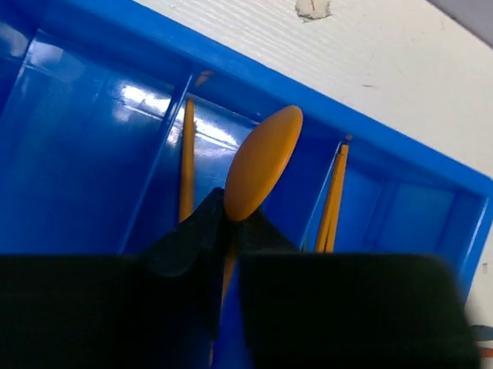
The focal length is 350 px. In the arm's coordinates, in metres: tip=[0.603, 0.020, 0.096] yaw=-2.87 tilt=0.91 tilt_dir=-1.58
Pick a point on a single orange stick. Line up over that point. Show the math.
Single orange stick: pixel (187, 164)
Where the gripper would land: (201, 183)
Offset right in the image ~ -0.009 m
Offset up in the image ~ 0.012 m
Image right, in the arm's axes = (cos(yaw), sin(yaw)) = (cos(-2.87), sin(-2.87)) = (-0.963, -0.268)
Image up, in the arm's axes = (-sin(yaw), cos(yaw)) = (0.268, -0.963)
Move = offset right * image right + offset up * image up = -0.009 * (-0.963, -0.268) + 0.012 * (0.268, -0.963) = (0.012, -0.009) m
New position = tip + move = (0.603, 0.020) + (0.012, -0.009) = (0.615, 0.011) m
Distance to move = sqrt(0.012**2 + (-0.009)**2) = 0.015 m
Lined up already (within 0.02 m)? 0.015 < 0.02, so yes
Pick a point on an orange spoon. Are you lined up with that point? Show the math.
Orange spoon: pixel (262, 160)
Where the gripper would land: (201, 183)
Offset right in the image ~ -0.002 m
Offset up in the image ~ 0.017 m
Image right, in the arm's axes = (cos(yaw), sin(yaw)) = (cos(-2.87), sin(-2.87)) = (-0.963, -0.268)
Image up, in the arm's axes = (-sin(yaw), cos(yaw)) = (0.268, -0.963)
Move = offset right * image right + offset up * image up = -0.002 * (-0.963, -0.268) + 0.017 * (0.268, -0.963) = (0.006, -0.016) m
New position = tip + move = (0.603, 0.020) + (0.006, -0.016) = (0.609, 0.004) m
Distance to move = sqrt(0.006**2 + (-0.016)**2) = 0.017 m
Lined up (within 0.02 m)? 0.017 < 0.02, so yes
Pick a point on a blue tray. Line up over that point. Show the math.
Blue tray: pixel (76, 164)
Where the gripper would land: (201, 183)
Offset right in the image ~ -0.071 m
Offset up in the image ~ 0.013 m
Image right, in the arm's axes = (cos(yaw), sin(yaw)) = (cos(-2.87), sin(-2.87)) = (-0.963, -0.268)
Image up, in the arm's axes = (-sin(yaw), cos(yaw)) = (0.268, -0.963)
Move = offset right * image right + offset up * image up = -0.071 * (-0.963, -0.268) + 0.013 * (0.268, -0.963) = (0.072, 0.007) m
New position = tip + move = (0.603, 0.020) + (0.072, 0.007) = (0.675, 0.027) m
Distance to move = sqrt(0.072**2 + 0.007**2) = 0.072 m
Lined up already (within 0.02 m)? 0.072 >= 0.02, so no
